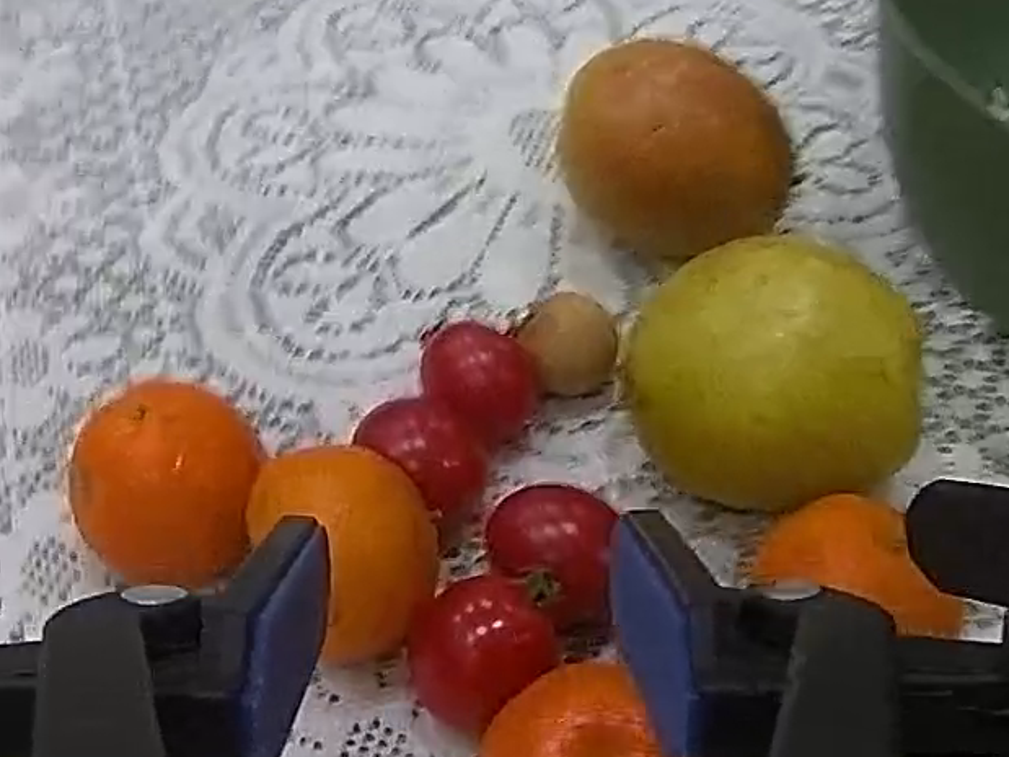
(1) Does the yellow-green fruit at [775, 367] measure less than 9 centimetres from side to side? (Y/N)
Solution: Y
(2) how far away is the brownish round fruit at [675, 154] from the tangerine at [158, 470]
(in centimetres) Round it. Don't use digits.
Solution: sixteen centimetres
(3) Which is the closer of the two, the brownish round fruit at [675, 154] or the red cherry tomato at [484, 640]?
Solution: the red cherry tomato
